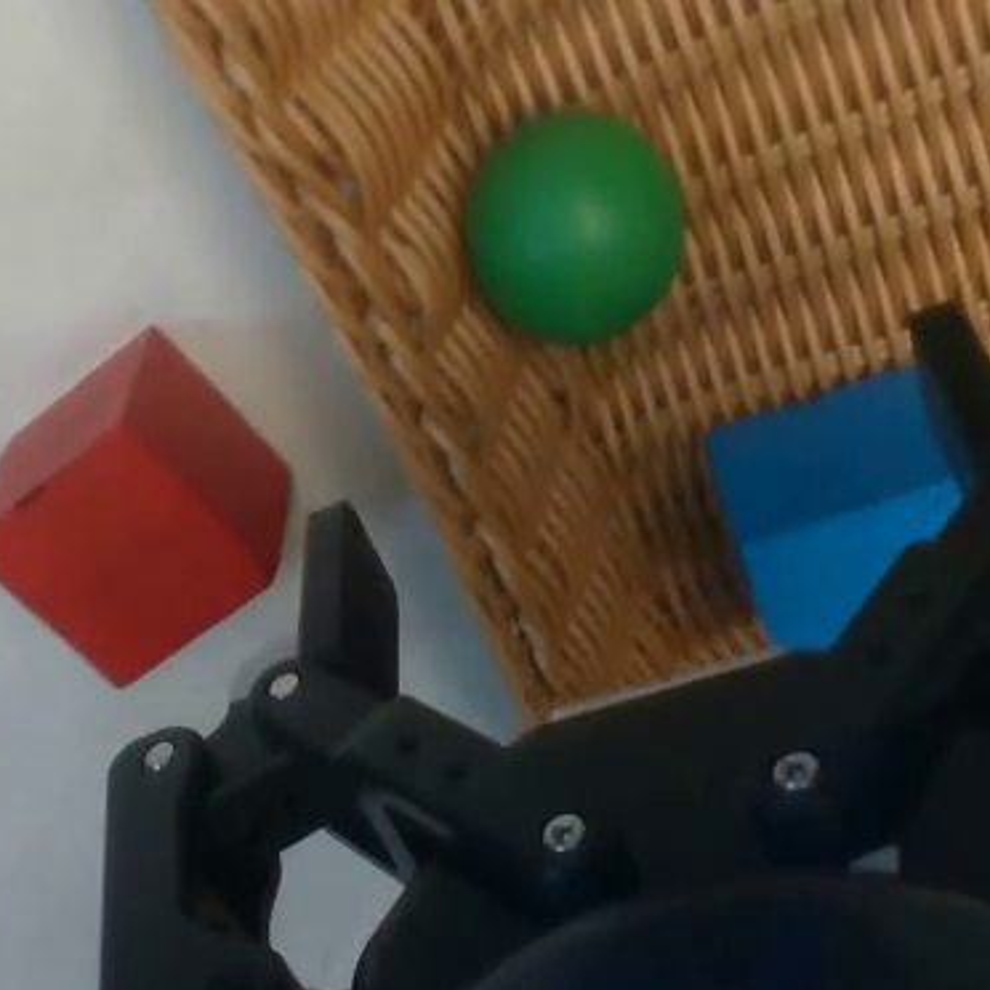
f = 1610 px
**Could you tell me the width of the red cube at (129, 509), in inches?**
2.6 in.

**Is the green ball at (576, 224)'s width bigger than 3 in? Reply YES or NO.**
NO.

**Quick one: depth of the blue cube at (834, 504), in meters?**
0.327 m.

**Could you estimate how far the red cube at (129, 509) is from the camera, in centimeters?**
33.9 cm.

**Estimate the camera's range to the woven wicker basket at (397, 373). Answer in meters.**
0.314 m.

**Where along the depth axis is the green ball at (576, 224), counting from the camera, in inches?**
12.3 in.

